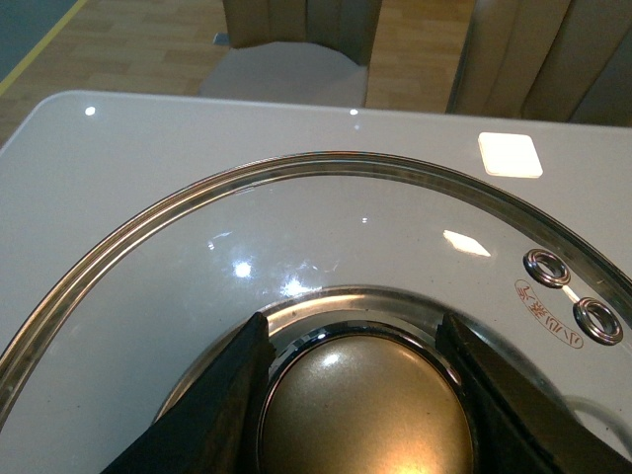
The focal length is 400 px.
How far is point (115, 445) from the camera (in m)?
0.136
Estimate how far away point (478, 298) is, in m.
0.157
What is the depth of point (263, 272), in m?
0.176
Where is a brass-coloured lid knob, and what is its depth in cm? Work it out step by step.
Position in the image: (367, 426)
Endpoints: (269, 404), (460, 404)
Size in the image = 460 - 269 = 191 px
True size: about 3.9 cm
Distance = focal length * true size / size in the image = 400 * 3.9 / 191 = 8.2 cm
